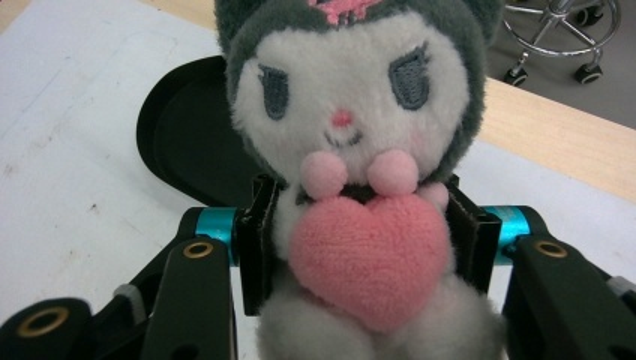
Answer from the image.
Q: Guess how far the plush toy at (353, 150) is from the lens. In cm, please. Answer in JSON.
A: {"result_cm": 7.1}
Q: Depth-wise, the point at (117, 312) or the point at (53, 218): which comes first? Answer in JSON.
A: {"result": "point at (117, 312)"}
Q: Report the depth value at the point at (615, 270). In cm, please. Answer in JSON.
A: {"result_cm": 26.9}
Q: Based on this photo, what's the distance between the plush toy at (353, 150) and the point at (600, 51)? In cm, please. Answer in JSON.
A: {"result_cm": 121.7}
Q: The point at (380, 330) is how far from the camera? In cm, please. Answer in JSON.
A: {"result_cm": 6.6}
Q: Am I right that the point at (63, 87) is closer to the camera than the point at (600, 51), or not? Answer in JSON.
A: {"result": true}
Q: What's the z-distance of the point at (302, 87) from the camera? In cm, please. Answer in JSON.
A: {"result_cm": 6.9}
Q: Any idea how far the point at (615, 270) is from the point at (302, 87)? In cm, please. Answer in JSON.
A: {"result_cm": 33.4}
